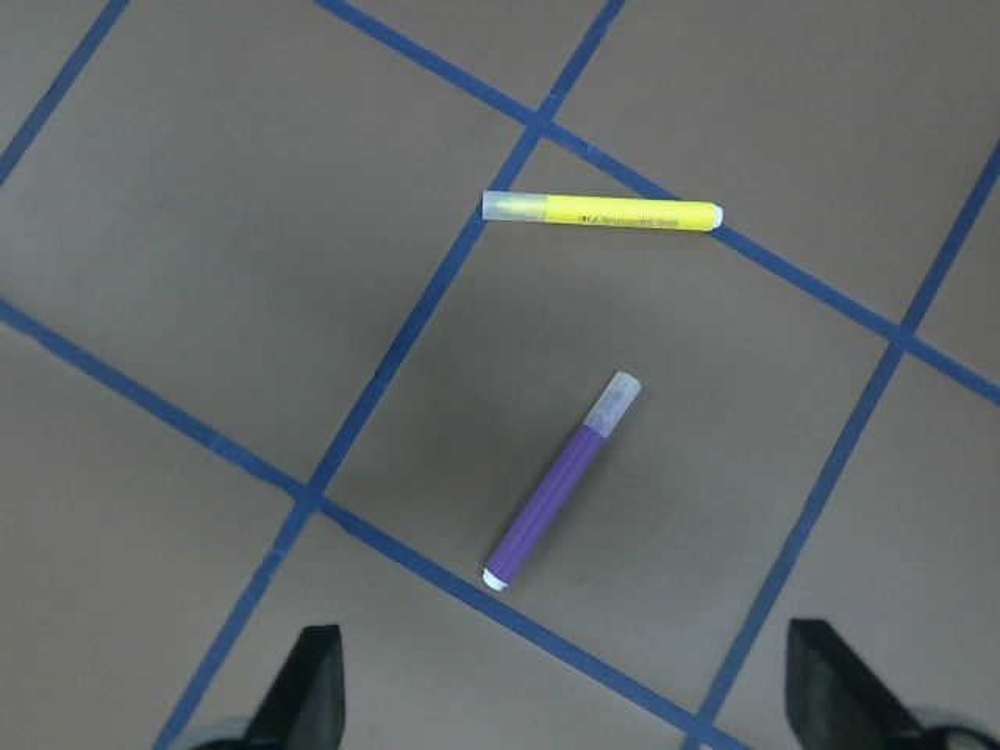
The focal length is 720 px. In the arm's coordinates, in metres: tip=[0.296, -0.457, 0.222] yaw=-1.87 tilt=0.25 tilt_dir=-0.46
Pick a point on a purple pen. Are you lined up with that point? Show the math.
Purple pen: at (528, 527)
Spot straight below the gripper: (515, 544)
Error right in the image ≈ 0.008 m
Error up in the image ≈ 0.009 m
Image right, in the arm's axes = (cos(yaw), sin(yaw)) = (cos(-1.87), sin(-1.87)) = (-0.295, -0.956)
Image up, in the arm's axes = (-sin(yaw), cos(yaw)) = (0.956, -0.295)
Move = error right · image right + error up · image up = 0.008 · (-0.295, -0.956) + 0.009 · (0.956, -0.295) = (0.006, -0.010) m
Target = tip + move = (0.296, -0.457) + (0.006, -0.010) = (0.302, -0.467) m
Length of the move = √(0.006² + (-0.010)²) = 0.012 m
Lined up (within 0.02 m)? 0.012 < 0.02, so yes
